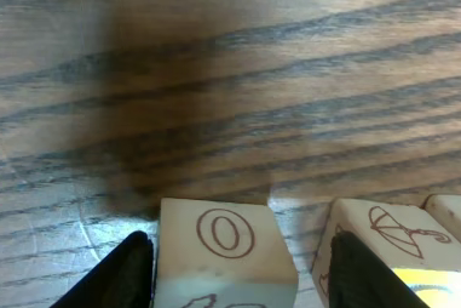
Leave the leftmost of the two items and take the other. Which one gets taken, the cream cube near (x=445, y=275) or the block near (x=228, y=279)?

the cream cube

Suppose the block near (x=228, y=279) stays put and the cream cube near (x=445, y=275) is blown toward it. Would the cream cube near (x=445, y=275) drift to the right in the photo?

no

